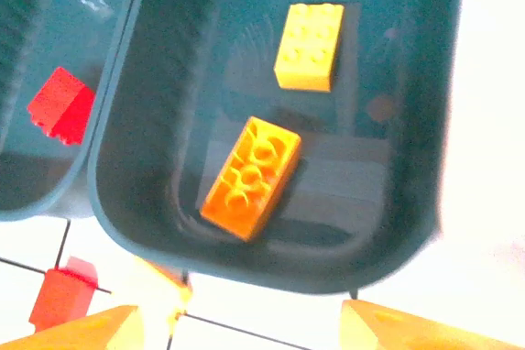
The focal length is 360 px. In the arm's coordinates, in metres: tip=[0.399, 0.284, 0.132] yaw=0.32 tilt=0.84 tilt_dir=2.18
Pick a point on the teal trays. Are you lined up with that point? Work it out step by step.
Teal trays: at (113, 194)
Spot straight below the gripper: (301, 316)
Gap right in the picture: about -0.085 m
Gap up in the picture: about 0.061 m
Picture right, in the arm's axes = (cos(yaw), sin(yaw)) = (cos(0.32), sin(0.32)) = (0.949, 0.315)
Picture up, in the arm's axes = (-sin(yaw), cos(yaw)) = (-0.315, 0.949)
Move = gap right * picture right + gap up * picture up = -0.085 * (0.949, 0.315) + 0.061 * (-0.315, 0.949) = (-0.100, 0.031) m
New position = tip + move = (0.399, 0.284) + (-0.100, 0.031) = (0.299, 0.315) m
Distance to move = sqrt((-0.100)^2 + 0.031^2) = 0.105 m
Lined up (within 0.02 m)? 0.105 >= 0.02, so no
